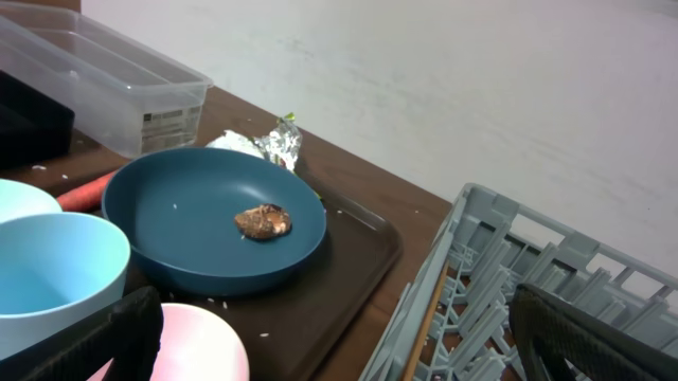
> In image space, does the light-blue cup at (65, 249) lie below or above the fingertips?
above
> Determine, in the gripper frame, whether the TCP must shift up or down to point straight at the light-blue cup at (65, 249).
down
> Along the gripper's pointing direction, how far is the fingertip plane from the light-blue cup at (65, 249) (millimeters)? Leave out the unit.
105
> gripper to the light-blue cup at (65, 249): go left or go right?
left
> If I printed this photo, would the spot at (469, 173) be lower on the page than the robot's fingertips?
no
